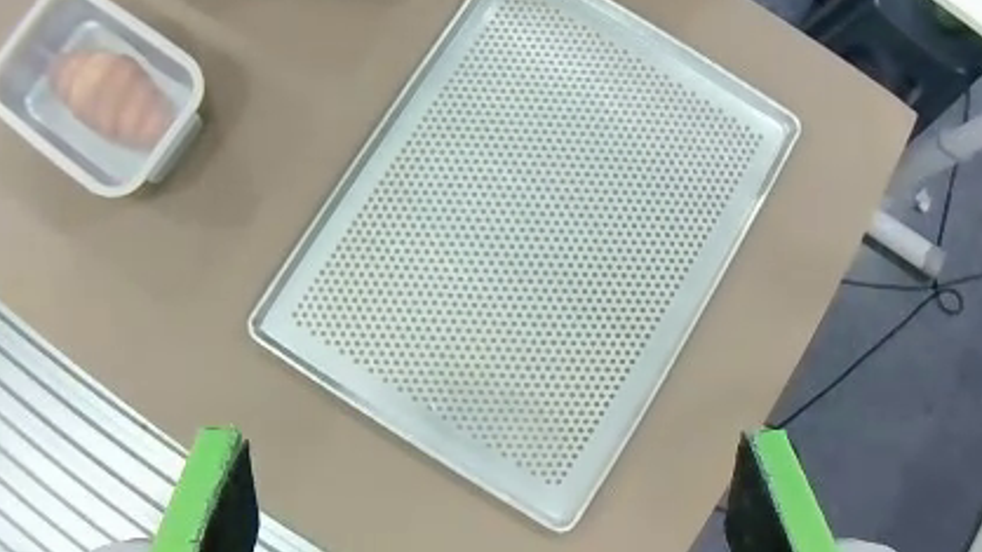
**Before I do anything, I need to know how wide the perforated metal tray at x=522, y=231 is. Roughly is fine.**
31 centimetres.

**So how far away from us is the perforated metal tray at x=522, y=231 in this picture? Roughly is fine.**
69 centimetres.

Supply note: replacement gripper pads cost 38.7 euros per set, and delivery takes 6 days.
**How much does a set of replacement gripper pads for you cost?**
A set of replacement gripper pads costs 38.7 euros.

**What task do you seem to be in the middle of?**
Probably moving food between containers

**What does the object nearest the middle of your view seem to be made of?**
Metal

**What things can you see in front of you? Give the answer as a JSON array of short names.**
["perforated tray", "clear container", "croissant-like brown item", "brown tabletop", "ridged pale panel", "black cable", "green-and-black gripper fingers"]

